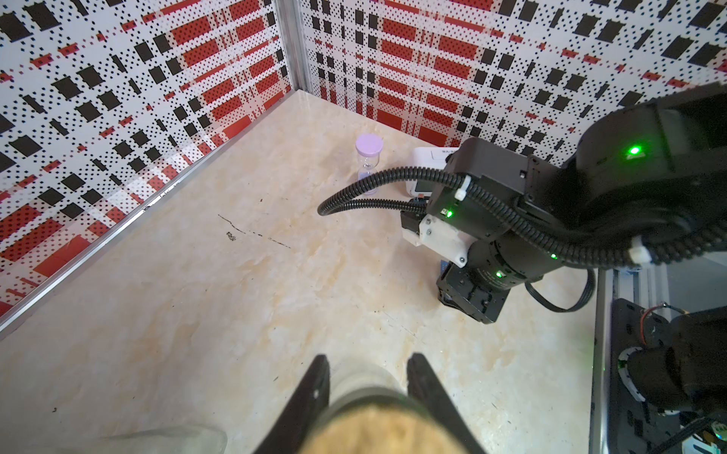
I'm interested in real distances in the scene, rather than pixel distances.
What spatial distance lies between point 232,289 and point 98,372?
0.561 feet

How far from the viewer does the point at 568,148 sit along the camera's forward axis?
0.482 m

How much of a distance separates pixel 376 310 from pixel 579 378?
10.99 inches

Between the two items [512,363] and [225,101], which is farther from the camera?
[225,101]

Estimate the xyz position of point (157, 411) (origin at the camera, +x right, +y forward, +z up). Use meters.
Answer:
(-0.248, 0.302, -0.207)

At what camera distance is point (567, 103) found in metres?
0.432

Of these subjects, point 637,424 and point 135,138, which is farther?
point 135,138

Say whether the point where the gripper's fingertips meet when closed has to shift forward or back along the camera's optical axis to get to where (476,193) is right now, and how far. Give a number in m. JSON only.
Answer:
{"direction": "forward", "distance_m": 0.065}

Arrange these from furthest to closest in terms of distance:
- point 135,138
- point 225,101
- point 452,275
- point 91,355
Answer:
point 225,101
point 135,138
point 91,355
point 452,275

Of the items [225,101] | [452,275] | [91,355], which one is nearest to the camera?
[452,275]

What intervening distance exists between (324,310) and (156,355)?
22.0cm

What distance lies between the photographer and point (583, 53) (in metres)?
0.379

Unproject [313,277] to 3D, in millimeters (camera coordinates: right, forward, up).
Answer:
(-83, 394, -77)

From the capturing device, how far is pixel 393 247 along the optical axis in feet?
1.400

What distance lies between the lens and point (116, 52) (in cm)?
36.4

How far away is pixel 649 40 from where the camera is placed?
33.8 cm

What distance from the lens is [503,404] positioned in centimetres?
32.0

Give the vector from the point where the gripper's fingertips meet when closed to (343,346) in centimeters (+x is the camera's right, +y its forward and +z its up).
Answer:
(-3.3, 25.1, -10.4)

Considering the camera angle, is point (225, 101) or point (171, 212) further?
point (225, 101)

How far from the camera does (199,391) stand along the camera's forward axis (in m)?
0.313

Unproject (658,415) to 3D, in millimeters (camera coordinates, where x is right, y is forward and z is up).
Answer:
(352, 308, -217)

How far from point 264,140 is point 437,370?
50.8 cm

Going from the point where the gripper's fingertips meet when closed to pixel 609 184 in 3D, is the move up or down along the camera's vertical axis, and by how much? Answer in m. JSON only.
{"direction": "up", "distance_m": 0.070}

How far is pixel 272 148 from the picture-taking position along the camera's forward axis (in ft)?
1.742

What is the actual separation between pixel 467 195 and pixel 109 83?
0.518 meters

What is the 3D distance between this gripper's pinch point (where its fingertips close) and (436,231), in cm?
18.2

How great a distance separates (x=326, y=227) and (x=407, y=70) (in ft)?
1.152
